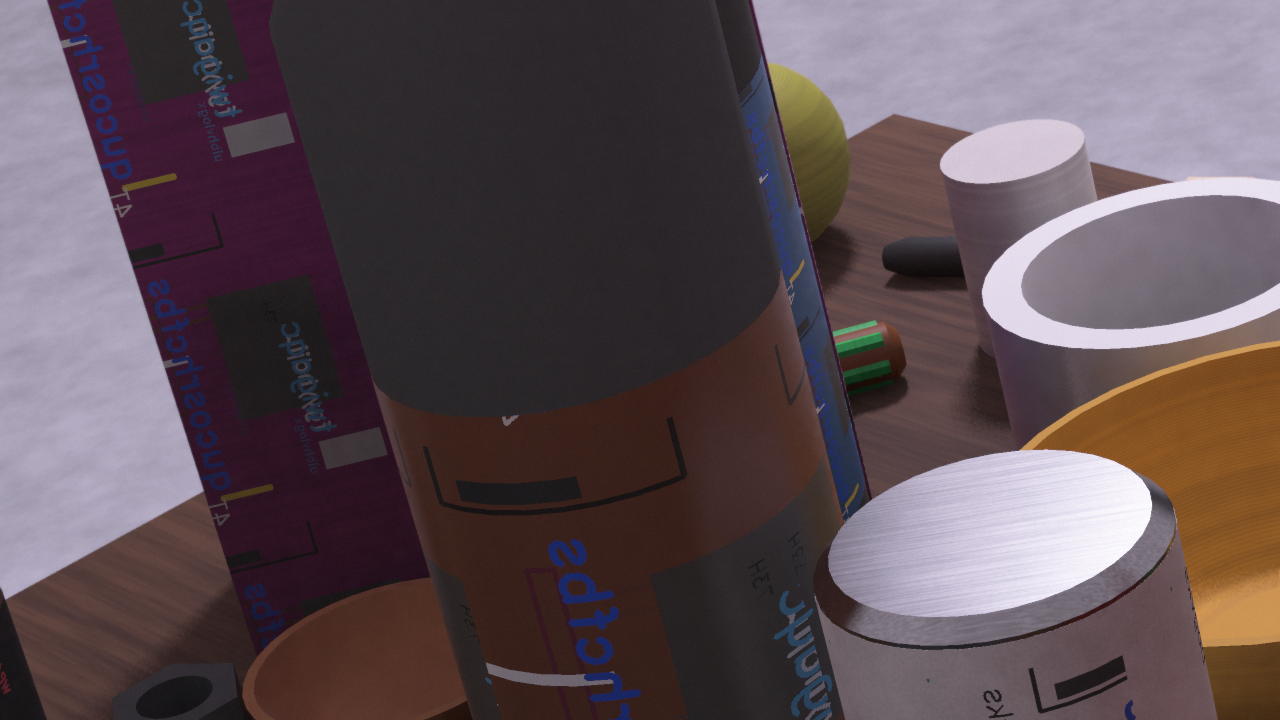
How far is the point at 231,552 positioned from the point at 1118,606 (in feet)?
1.119

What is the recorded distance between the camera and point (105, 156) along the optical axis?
3.364 feet

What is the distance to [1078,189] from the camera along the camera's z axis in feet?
3.679

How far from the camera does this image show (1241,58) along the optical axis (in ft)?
11.657

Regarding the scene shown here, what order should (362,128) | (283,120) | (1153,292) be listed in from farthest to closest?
(1153,292)
(283,120)
(362,128)

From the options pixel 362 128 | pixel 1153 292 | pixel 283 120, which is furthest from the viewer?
pixel 1153 292

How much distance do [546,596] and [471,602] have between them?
0.070 feet

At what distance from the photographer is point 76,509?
3.292 metres

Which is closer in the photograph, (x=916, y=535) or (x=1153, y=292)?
(x=916, y=535)

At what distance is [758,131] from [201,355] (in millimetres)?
178

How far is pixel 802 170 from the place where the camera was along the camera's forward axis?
120.9cm

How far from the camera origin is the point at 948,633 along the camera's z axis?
31.28 inches

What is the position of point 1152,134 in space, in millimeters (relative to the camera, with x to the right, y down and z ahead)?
(431, -189, 3452)

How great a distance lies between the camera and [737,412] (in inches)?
32.62

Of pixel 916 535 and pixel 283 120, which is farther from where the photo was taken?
pixel 283 120

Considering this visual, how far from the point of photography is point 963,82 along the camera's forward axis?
11.988 feet

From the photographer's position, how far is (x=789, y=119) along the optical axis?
1.209 meters

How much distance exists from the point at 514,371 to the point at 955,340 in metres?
0.367

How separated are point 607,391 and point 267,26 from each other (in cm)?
23.5

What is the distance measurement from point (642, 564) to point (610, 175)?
3.30 inches

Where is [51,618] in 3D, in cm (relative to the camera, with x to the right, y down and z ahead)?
(-16.3, 7.2, 113.9)

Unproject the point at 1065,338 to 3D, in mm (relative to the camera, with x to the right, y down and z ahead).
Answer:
(107, -5, 1035)
